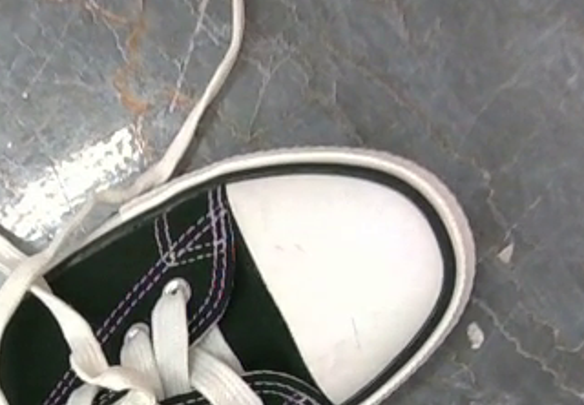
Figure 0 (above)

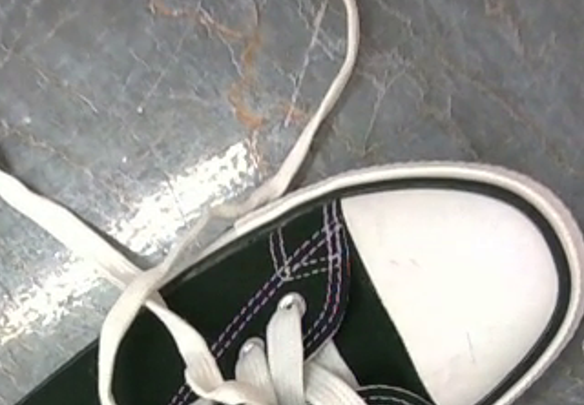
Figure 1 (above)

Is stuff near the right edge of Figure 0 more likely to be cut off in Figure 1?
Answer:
yes
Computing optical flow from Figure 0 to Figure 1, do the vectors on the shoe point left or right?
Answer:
right
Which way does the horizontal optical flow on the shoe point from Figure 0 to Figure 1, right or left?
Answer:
right
